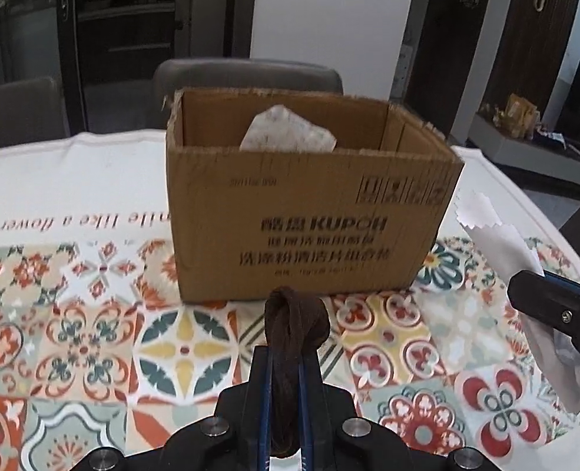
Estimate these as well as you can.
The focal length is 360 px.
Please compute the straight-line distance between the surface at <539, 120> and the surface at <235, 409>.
3146 mm
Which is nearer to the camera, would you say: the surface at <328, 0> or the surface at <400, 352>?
The surface at <400, 352>
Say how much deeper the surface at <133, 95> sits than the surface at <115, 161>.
2229 mm
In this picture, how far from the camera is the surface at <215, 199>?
247 mm
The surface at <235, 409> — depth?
83 mm
